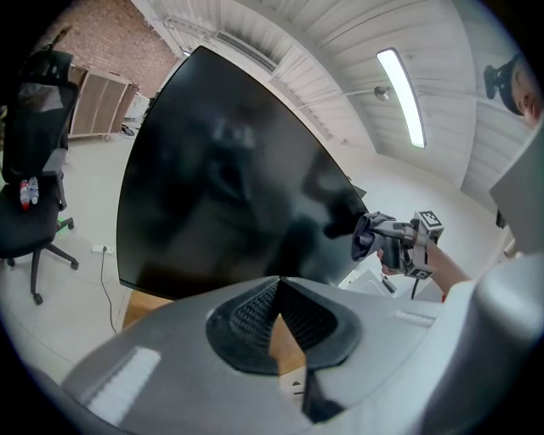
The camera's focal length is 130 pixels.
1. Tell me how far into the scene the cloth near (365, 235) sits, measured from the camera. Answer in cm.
Approximately 26 centimetres.
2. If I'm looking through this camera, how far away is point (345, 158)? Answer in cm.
267 centimetres, roughly.
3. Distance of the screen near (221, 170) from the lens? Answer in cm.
Close to 12 centimetres.
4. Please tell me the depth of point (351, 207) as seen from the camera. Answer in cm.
About 23 centimetres from the camera.
